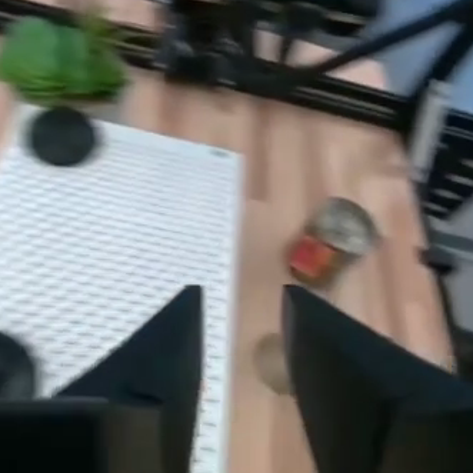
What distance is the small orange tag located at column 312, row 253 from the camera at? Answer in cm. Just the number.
55

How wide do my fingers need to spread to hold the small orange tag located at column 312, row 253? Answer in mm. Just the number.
49

